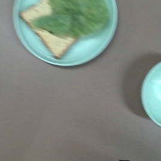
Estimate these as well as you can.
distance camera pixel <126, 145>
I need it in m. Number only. 0.490
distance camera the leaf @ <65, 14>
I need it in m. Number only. 0.442
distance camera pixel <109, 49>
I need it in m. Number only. 0.484
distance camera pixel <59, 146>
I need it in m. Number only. 0.483
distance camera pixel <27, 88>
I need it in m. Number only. 0.478
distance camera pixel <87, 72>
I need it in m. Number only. 0.483
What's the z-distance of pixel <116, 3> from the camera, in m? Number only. 0.483
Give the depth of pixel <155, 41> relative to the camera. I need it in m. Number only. 0.489
